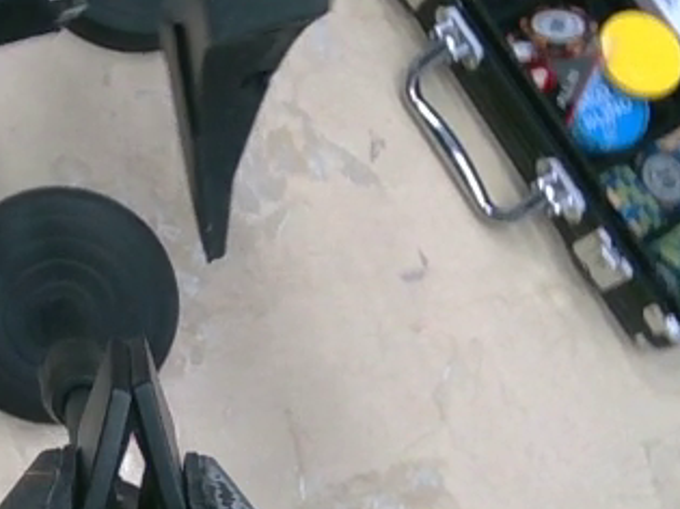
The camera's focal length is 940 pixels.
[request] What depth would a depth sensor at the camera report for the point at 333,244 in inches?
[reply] 19.9 inches
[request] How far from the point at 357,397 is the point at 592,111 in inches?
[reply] 8.2 inches
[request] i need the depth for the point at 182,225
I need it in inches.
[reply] 18.8 inches
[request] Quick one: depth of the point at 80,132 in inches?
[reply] 18.7 inches
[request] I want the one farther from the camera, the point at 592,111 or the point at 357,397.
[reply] the point at 592,111
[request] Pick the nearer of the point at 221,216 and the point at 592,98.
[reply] the point at 221,216
